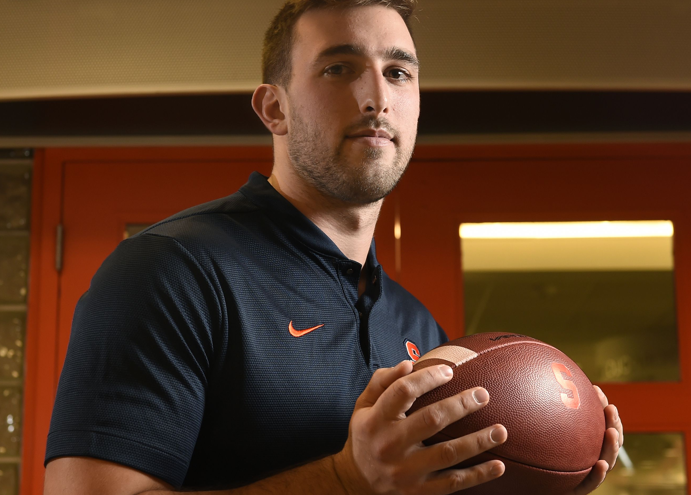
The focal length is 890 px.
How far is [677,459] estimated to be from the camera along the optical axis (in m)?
2.39

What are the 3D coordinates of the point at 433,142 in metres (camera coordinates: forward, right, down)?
(2.53, 0.25, -0.30)

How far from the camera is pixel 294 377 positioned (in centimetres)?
122

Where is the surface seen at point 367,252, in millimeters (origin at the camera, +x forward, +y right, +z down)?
(1499, 37, 8)

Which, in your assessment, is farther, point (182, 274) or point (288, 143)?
point (288, 143)

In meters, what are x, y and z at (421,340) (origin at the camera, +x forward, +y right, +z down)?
(1.62, 0.14, 0.17)

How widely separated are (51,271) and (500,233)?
1.27 m

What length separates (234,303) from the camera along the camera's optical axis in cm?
121

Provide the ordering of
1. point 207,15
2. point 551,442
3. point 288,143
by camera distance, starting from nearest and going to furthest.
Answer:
point 551,442
point 288,143
point 207,15

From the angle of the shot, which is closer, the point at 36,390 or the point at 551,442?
the point at 551,442

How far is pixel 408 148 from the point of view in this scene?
4.59 feet

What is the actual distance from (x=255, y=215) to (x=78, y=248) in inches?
51.7

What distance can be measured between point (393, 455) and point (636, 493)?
5.45 ft

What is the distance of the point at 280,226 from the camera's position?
4.47 ft

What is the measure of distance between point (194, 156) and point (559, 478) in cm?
170

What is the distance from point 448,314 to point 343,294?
1131 millimetres

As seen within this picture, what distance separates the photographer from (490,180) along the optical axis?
2.53 m

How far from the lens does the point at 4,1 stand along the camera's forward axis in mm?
2249

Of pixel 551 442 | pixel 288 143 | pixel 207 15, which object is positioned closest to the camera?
pixel 551 442

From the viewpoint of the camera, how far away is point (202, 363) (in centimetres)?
115

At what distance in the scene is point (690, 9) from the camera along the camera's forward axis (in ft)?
7.12

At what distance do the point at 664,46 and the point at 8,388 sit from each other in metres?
1.95
